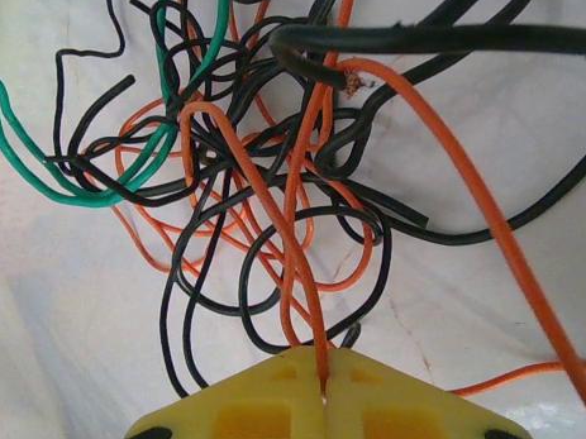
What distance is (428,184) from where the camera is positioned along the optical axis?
0.381 ft

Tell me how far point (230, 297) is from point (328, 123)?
84mm

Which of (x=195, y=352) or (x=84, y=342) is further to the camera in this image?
(x=84, y=342)

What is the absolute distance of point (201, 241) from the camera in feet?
0.588

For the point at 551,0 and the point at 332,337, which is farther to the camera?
the point at 332,337

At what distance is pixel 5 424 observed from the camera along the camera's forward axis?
458 millimetres

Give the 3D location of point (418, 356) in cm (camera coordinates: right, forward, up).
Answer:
(3.3, 13.0, -3.6)

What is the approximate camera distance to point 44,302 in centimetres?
31.5

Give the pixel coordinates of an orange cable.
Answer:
(304, 273)

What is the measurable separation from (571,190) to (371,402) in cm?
5.9

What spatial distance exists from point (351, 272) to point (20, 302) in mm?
292

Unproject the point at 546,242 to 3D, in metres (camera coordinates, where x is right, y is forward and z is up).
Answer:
(0.053, 0.101, -0.005)

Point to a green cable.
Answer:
[70, 192]

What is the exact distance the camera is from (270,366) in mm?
84

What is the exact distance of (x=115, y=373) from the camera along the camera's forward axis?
0.874ft

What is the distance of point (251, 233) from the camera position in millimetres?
155

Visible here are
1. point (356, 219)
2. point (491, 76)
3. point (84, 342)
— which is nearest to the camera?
point (491, 76)

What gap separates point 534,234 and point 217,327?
0.411 feet

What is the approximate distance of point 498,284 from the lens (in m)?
0.110
